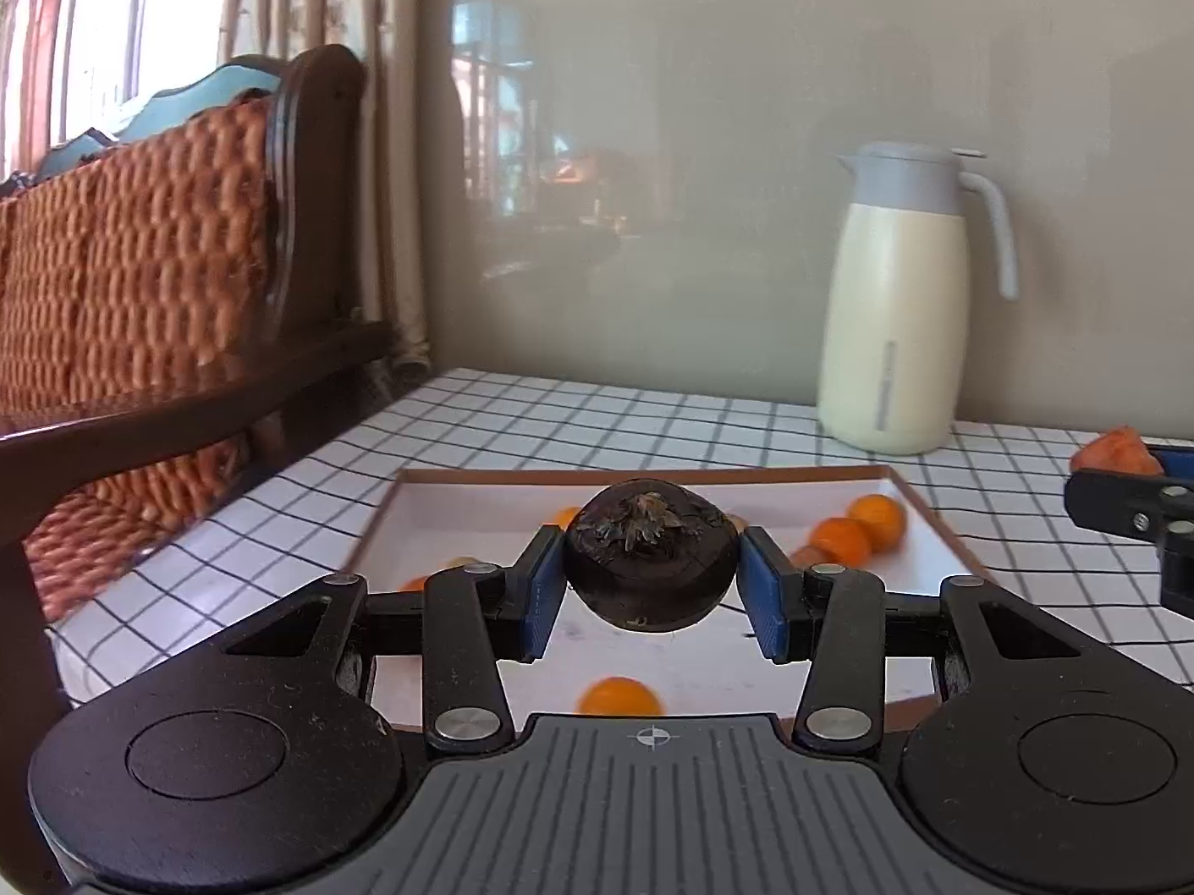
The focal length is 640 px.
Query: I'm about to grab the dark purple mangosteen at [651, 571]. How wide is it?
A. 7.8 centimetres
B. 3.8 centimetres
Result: B
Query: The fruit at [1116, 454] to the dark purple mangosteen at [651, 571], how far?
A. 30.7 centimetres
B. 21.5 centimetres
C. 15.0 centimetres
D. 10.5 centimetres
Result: C
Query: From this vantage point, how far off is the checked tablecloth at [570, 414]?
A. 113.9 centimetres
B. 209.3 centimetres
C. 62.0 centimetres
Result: C
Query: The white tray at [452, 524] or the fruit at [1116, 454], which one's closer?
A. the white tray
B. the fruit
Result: B
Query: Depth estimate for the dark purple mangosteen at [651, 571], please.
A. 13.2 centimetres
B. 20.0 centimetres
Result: A
